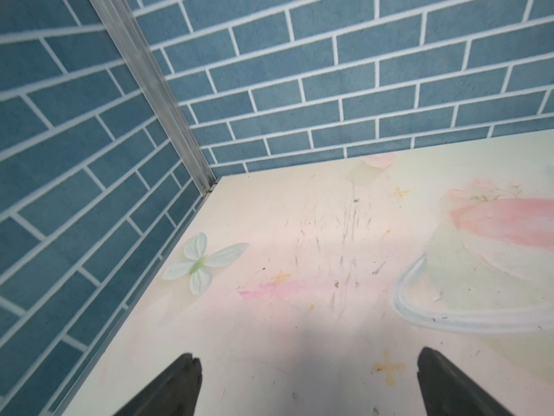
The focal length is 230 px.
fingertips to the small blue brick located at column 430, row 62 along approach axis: 34 centimetres.
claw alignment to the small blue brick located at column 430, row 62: Right: 18 centimetres and up: 13 centimetres.
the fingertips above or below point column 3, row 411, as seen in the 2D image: Above.
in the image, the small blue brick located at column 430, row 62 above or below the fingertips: Above.
